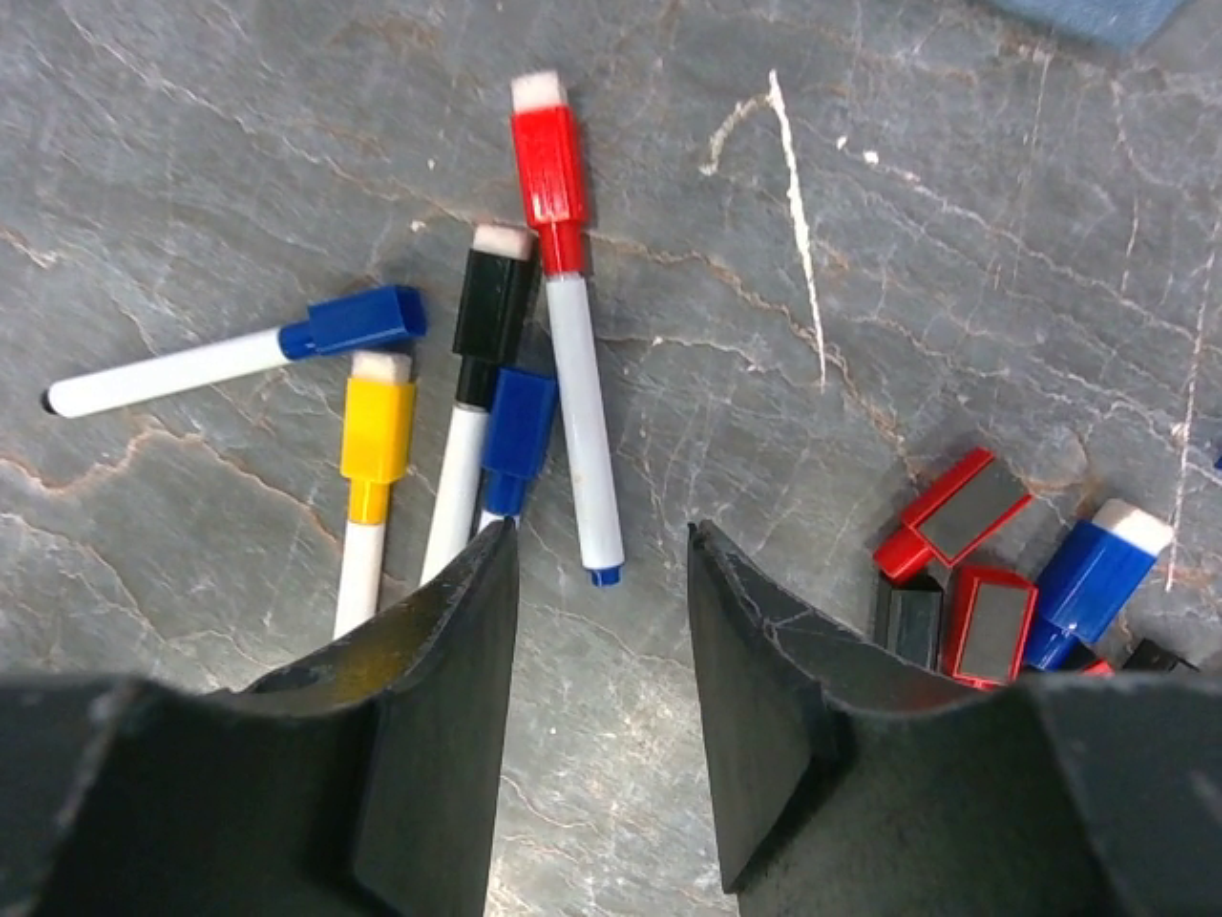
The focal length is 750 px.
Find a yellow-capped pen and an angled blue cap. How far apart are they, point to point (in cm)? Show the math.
Yellow-capped pen: pixel (379, 402), depth ≈ 17.2 cm
Angled blue cap: pixel (367, 319), depth ≈ 16.8 cm
Difference in the image plane ≈ 1.8 cm
Depth difference = 17.2 − 16.8 = 0.4 cm
Distance = √(difference in the image plane² + depth difference²) = √(1.8² + 0.4²) = 1.8 cm
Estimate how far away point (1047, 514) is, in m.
0.166
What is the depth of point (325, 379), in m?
0.185
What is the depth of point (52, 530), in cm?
20.4
